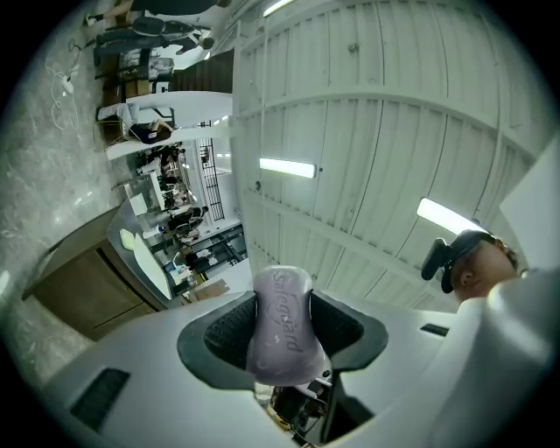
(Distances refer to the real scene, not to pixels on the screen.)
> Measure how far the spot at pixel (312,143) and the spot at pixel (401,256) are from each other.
202.1 cm.
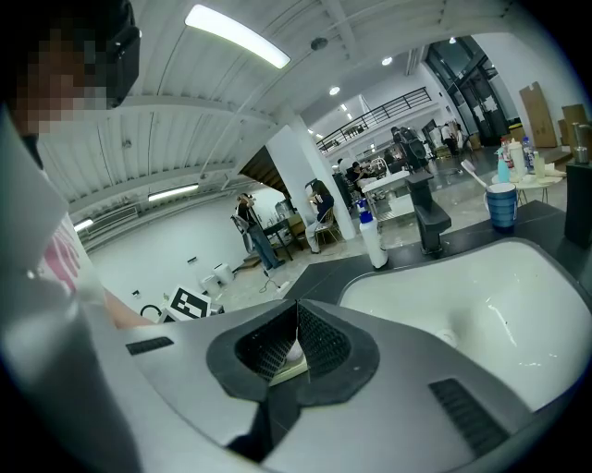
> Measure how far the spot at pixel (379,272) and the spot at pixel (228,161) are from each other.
405.1 cm.
